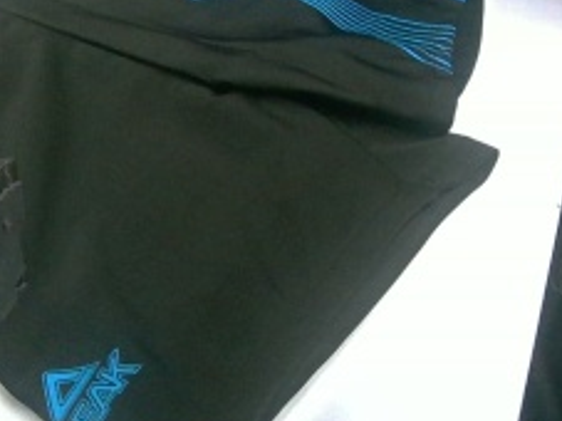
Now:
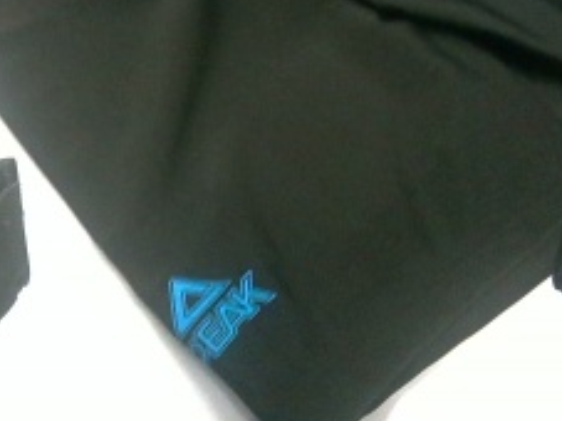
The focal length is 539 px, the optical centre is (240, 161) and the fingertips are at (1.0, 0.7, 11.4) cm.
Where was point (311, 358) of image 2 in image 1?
[179, 417]
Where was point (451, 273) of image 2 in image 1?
[301, 309]
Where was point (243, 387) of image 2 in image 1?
out of view
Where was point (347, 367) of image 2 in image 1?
[214, 417]
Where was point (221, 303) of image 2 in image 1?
[92, 384]
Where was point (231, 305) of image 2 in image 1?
[101, 385]
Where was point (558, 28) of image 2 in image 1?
[363, 79]
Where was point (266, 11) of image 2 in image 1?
[110, 103]
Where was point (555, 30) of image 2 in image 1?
[361, 82]
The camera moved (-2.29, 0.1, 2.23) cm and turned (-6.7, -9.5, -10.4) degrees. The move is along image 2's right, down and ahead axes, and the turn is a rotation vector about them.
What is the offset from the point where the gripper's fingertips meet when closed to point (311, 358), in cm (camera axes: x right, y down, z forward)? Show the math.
In image 1: (179, 417)
Lens distortion: small
With the camera's turn undone = (179, 417) rotated by (6.7, 9.5, 10.4) degrees = (232, 335)
Shift in x = 232 - 311 = -79 px
Pixels from centre = 232 - 240 = -8 px
Depth = (focal length * move right - pixels from centre * move ahead) / shift = (539 * (-2.29) - (-8) * 2.23) / (-79) = (-1234.31 - (-17.84)) / (-79) = -1216.47 / (-79) = 15.4 cm
Right of the camera = (x - centre x) * depth / focal length = (311 - 240) * 15.4 / 539 = 2.0 cm
Down from the camera = (y - centre y) * depth / focal length = (358 - 161) * 15.4 / 539 = 5.6 cm
Offset = (right, down, depth) - fingertips = (2.0, 5.6, 15.4) - (1.0, 0.7, 11.4) = (1.0, 4.9, 4.0) cm
Would the fingertips close on that exact spot? no
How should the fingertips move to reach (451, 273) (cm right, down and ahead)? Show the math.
In image 1: (301, 309)
Lens distortion: small
With the camera's turn undone = (301, 309) rotated by (6.7, 9.5, 10.4) degrees = (368, 263)
Shift in x = 368 - 451 = -83 px
Pixels from centre = 368 - 240 = 128 px
Depth = (focal length * move right - pixels from centre * move ahead) / shift = (539 * (-2.29) - 128 * 2.23) / (-83) = (-1234.31 - 285.44) / (-83) = -1519.75 / (-83) = 18.3 cm
Right of the camera = (x - centre x) * depth / focal length = (451 - 240) * 18.3 / 539 = 7.2 cm
Down from the camera = (y - centre y) * depth / focal length = (273 - 161) * 18.3 / 539 = 3.8 cm
Offset = (right, down, depth) - fingertips = (7.2, 3.8, 18.3) - (1.0, 0.7, 11.4) = (6.2, 3.1, 6.9) cm
Would the fingertips close on that exact spot? no
